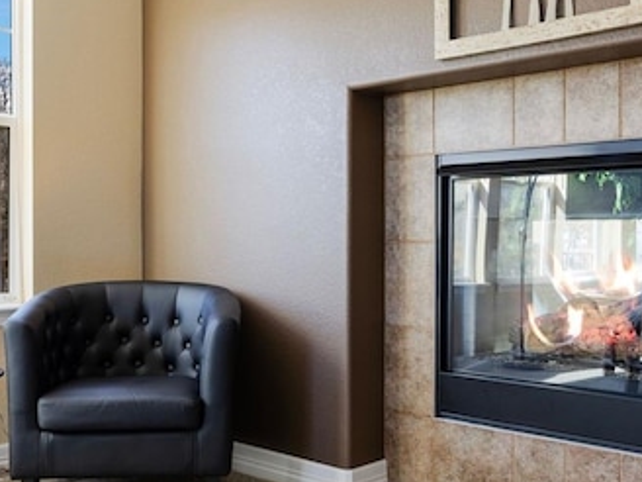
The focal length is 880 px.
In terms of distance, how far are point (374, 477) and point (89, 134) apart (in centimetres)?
206

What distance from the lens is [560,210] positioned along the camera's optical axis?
3.23 m

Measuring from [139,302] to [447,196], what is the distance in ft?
4.65

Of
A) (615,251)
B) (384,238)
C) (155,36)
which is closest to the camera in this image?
(615,251)

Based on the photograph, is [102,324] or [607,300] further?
[102,324]

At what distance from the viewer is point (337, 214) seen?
3.56 meters

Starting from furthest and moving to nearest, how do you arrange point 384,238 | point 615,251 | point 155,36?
1. point 155,36
2. point 384,238
3. point 615,251

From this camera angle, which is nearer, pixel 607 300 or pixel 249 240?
pixel 607 300

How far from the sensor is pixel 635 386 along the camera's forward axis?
303cm

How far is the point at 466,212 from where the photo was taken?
3463mm

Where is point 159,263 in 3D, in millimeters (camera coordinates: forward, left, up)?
(4315, 795, -111)

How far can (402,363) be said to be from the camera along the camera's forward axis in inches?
143

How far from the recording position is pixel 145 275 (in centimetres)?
439

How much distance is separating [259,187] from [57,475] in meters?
1.45

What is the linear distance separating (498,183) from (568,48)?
25.2 inches

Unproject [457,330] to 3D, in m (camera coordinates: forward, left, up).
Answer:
(3.50, -0.53, -0.35)

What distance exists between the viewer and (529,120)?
3.23 metres

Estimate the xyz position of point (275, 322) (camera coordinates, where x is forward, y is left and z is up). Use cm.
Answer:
(382, 20, -35)

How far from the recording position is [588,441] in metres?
3.10

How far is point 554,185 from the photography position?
3232 mm

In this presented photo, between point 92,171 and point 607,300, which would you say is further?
point 92,171

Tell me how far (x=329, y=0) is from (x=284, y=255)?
1073 millimetres

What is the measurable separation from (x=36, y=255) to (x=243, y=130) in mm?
1113
